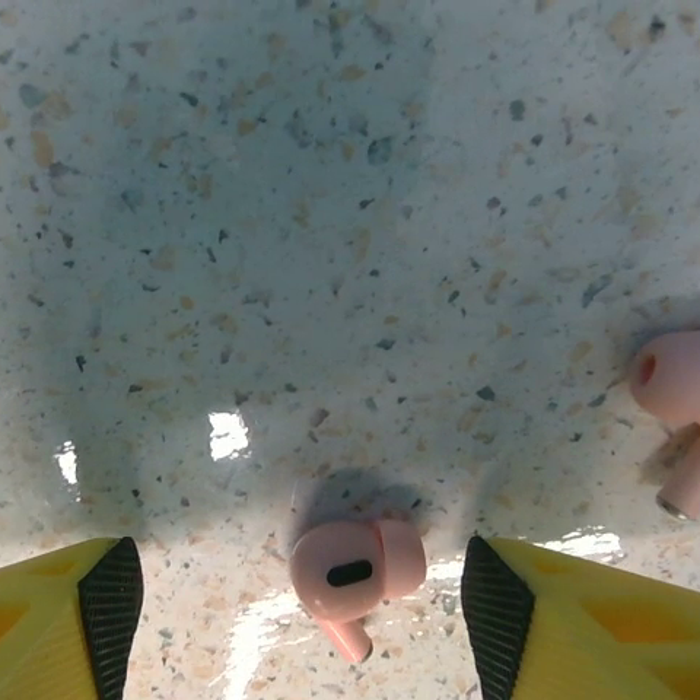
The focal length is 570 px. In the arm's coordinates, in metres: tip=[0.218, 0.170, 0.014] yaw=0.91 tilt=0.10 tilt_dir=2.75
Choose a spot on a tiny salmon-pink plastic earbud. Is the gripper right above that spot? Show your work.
Tiny salmon-pink plastic earbud: pixel (350, 568)
Where the gripper would land: (300, 567)
Gap right in the picture ≈ 0.008 m
Gap up in the picture ≈ 0.003 m
Picture right, in the arm's axes = (cos(yaw), sin(yaw)) = (cos(0.91), sin(0.91)) = (0.614, 0.790)
Picture up, in the arm's axes = (-sin(yaw), cos(yaw)) = (-0.790, 0.614)
Move = gap right * picture right + gap up * picture up = 0.008 * (0.614, 0.790) + 0.003 * (-0.790, 0.614) = (0.003, 0.008) m
Goal = tip + move = (0.218, 0.170) + (0.003, 0.008) = (0.221, 0.178) m
Length of the move = sqrt(0.003^2 + 0.008^2) = 0.009 m
Lined up (within 0.02 m)? 0.009 < 0.02, so yes
